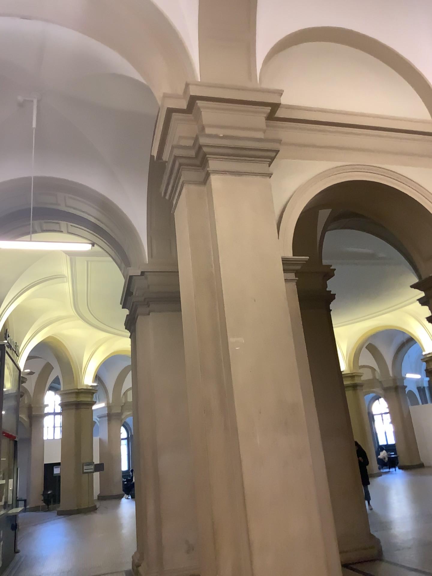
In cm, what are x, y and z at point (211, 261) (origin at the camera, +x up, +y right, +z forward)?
(17, -3, 379)

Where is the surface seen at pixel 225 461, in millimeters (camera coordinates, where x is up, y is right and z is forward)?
(-1269, 71, 3381)

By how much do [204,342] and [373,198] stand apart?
7.82ft

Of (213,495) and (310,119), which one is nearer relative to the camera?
(213,495)

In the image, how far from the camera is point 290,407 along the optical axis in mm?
3477

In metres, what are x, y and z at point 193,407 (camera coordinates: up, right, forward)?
(-1.03, -0.18, 3.91)

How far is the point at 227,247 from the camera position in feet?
12.5

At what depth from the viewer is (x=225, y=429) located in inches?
136

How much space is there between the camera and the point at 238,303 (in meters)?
3.68

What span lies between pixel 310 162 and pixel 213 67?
4.10 ft

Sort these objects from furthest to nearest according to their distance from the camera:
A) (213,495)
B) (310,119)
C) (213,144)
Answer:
(310,119) → (213,144) → (213,495)

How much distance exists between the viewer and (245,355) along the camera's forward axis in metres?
3.55

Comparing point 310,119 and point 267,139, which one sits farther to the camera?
point 310,119

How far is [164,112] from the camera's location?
15.0 feet

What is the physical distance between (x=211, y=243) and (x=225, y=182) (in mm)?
579

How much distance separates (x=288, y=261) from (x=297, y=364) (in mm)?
898

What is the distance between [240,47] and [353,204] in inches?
74.4

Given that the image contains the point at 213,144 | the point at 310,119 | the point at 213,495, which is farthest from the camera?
the point at 310,119

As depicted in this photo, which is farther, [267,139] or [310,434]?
[267,139]

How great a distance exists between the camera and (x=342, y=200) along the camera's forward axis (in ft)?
15.9

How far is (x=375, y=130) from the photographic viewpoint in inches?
189

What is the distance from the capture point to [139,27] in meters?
4.60

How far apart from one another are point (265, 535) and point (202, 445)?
0.81m
